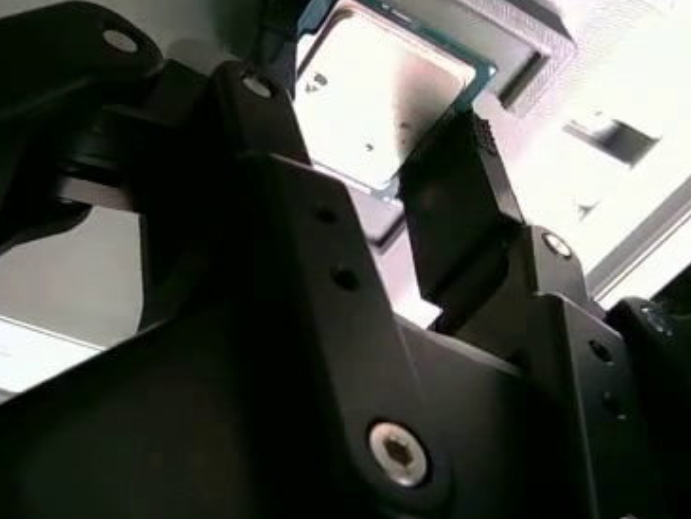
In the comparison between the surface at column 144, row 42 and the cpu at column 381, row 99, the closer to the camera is the surface at column 144, row 42.
